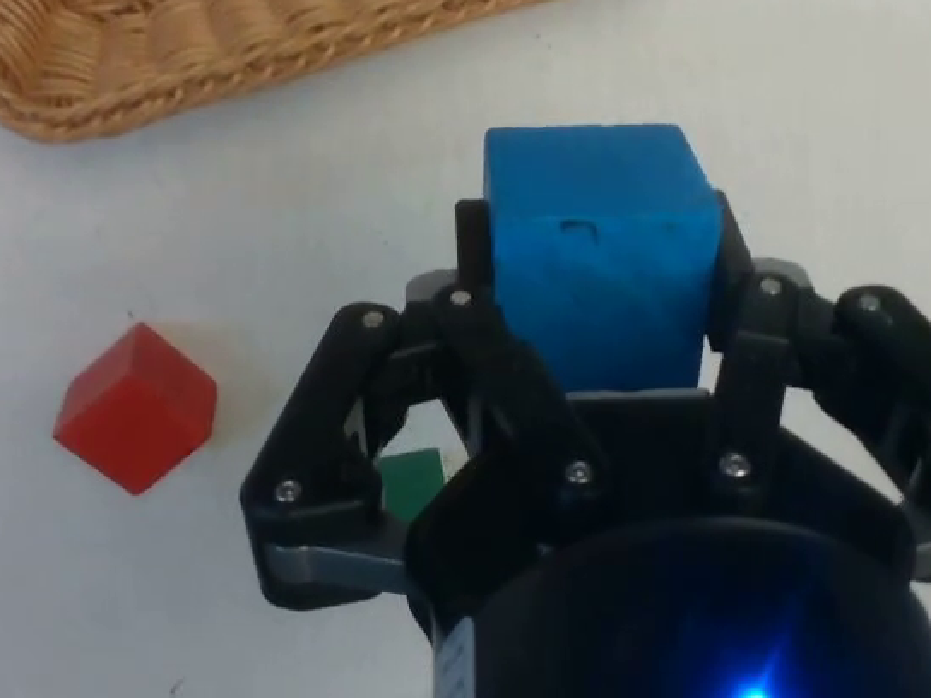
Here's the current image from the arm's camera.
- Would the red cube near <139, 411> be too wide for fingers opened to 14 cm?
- No.
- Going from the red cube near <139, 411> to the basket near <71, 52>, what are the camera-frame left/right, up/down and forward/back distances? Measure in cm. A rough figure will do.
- Left 0 cm, up 14 cm, back 7 cm.
